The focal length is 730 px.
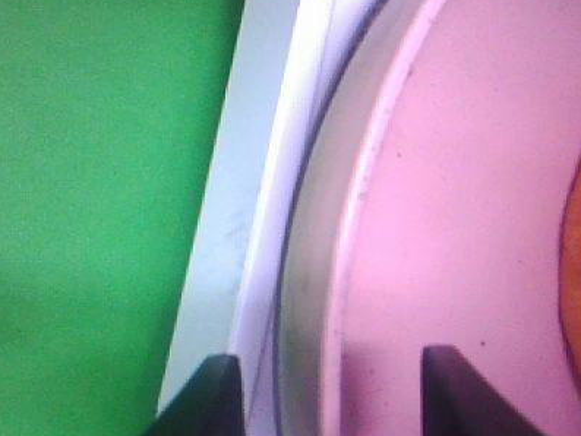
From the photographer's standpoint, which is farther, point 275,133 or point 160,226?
point 160,226

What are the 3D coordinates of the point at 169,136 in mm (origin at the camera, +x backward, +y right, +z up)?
(-183, -30, 20)

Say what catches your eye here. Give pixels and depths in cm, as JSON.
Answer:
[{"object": "pink plate", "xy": [471, 223], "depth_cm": 18.7}]

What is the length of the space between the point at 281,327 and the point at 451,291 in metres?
0.062

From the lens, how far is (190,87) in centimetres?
18.5

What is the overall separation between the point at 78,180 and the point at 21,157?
13 mm

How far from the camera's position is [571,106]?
0.200 m

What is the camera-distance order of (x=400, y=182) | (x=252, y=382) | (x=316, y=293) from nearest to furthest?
(x=316, y=293) → (x=252, y=382) → (x=400, y=182)

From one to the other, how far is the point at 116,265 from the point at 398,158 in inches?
2.86

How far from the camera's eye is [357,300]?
0.167m

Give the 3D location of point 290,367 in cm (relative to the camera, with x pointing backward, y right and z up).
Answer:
(-13.2, 0.0, -2.7)

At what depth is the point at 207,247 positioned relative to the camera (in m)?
0.158

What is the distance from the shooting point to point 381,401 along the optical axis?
6.75 inches

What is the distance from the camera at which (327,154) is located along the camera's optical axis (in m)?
0.130

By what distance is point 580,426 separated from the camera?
220 millimetres

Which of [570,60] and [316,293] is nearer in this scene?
[316,293]

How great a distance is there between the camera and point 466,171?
18.3cm

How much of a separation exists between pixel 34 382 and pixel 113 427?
0.076ft
